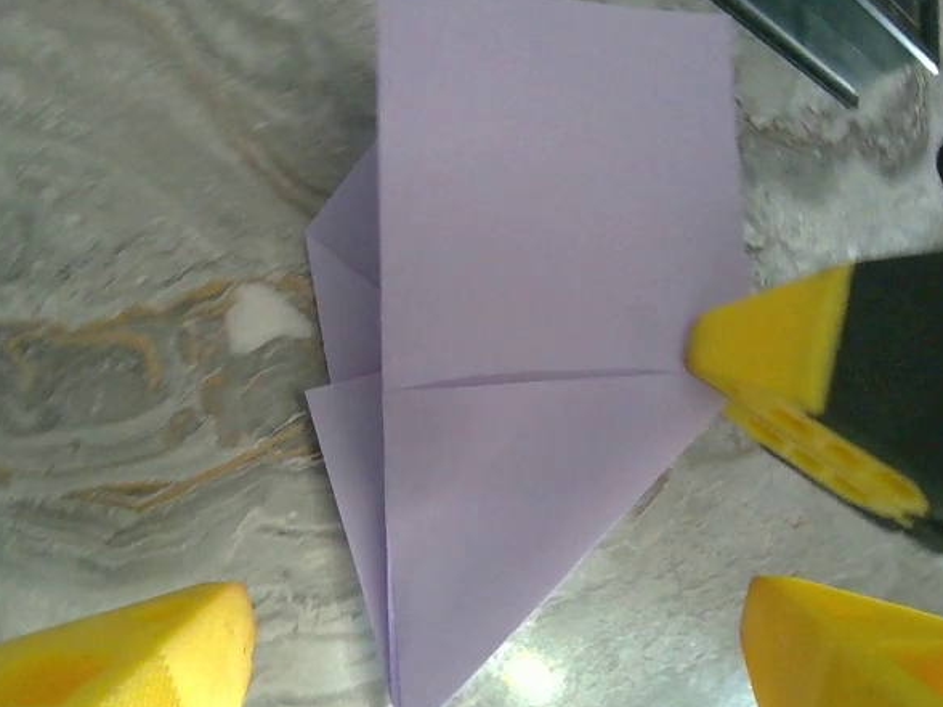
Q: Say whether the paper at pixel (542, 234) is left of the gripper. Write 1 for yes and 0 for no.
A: 0
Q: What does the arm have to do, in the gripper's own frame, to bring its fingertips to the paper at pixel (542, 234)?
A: 11 mm to the right, 38 mm up, 79 mm forward
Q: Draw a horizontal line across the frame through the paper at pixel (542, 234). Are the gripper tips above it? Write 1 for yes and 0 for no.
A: 0
